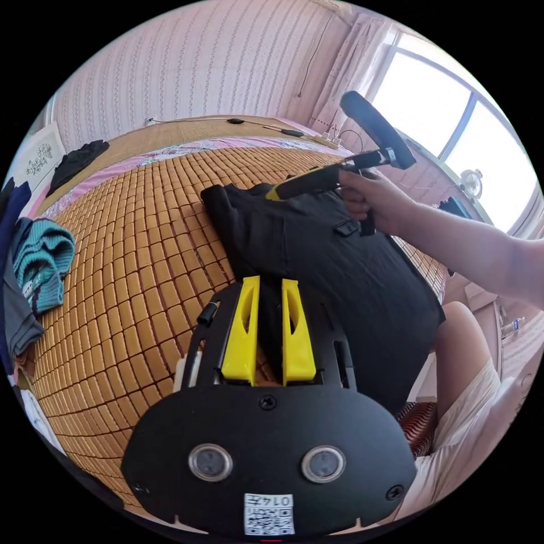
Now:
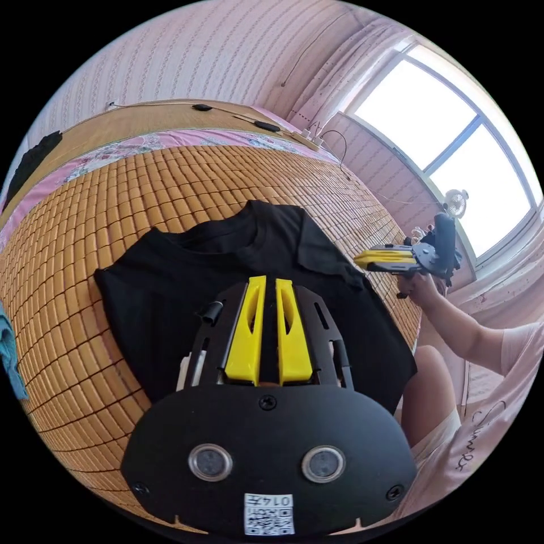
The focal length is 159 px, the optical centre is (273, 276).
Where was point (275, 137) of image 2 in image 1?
[300, 141]
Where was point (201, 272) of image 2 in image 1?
[262, 206]
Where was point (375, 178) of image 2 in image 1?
[395, 170]
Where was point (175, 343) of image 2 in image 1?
[246, 235]
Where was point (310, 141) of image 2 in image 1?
[330, 141]
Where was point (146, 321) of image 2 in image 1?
[228, 223]
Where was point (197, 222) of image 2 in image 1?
[255, 186]
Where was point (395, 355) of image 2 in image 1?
[417, 290]
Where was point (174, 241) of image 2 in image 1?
[244, 192]
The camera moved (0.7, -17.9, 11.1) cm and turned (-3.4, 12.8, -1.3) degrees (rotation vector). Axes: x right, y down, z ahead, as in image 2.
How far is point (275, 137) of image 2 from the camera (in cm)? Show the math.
Match in image 1: (300, 141)
Lens distortion: too large to triangulate
Estimated depth ≈ 67.5 cm
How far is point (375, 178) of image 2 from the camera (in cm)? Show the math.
Match in image 1: (395, 170)
Lens distortion: too large to triangulate
Estimated depth ≈ 126.7 cm
